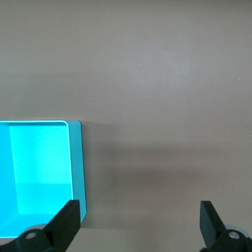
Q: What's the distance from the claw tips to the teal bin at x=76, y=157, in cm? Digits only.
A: 44.7
